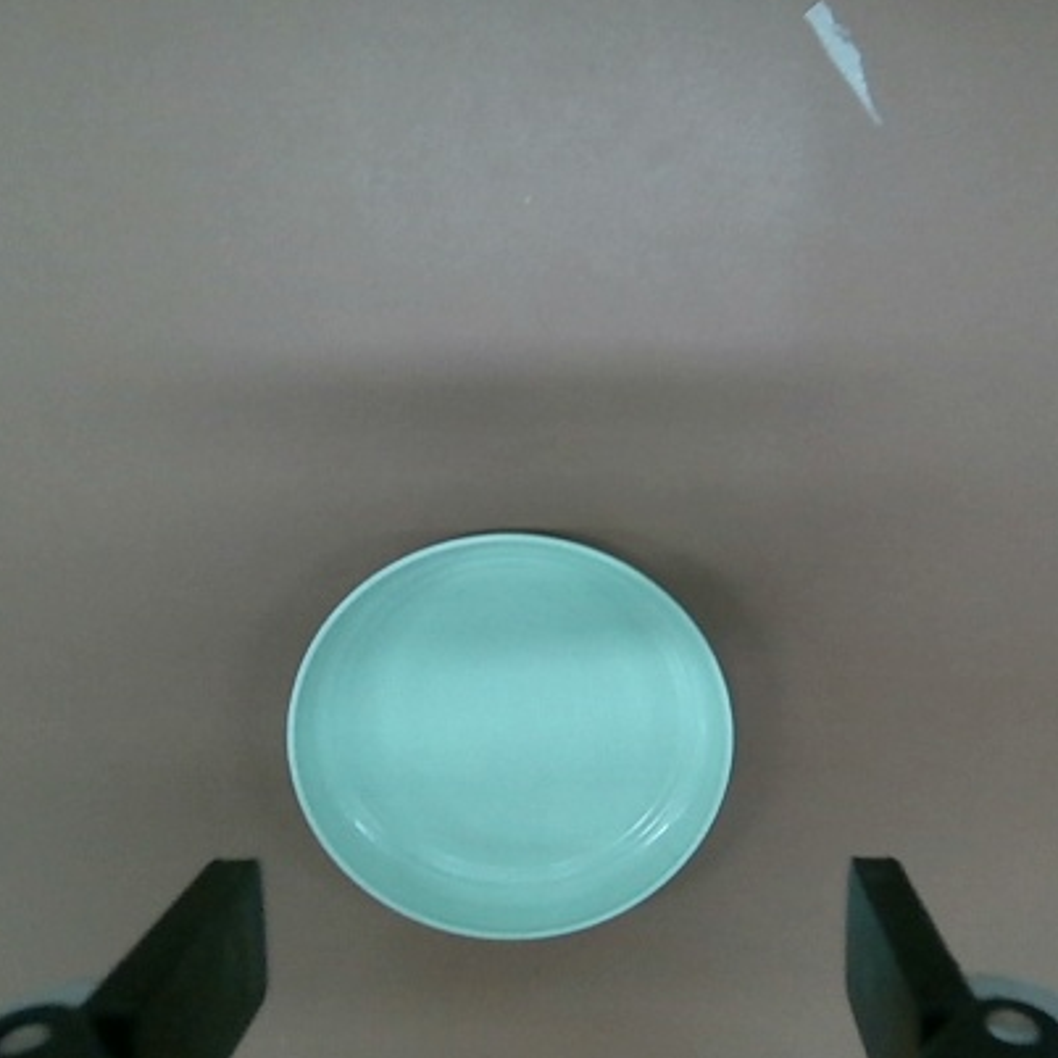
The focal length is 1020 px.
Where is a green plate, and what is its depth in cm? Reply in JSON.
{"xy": [511, 735], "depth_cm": 47.5}
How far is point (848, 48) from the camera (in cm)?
41.7
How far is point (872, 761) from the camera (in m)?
0.493
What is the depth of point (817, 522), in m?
0.463
